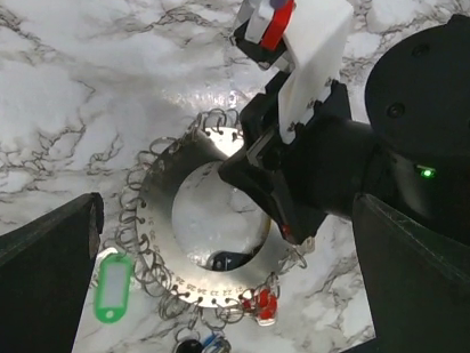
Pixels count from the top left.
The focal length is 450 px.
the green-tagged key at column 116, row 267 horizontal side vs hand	left
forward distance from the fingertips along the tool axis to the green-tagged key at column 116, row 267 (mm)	57
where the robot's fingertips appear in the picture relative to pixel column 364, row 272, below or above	above
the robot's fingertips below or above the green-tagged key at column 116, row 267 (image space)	above
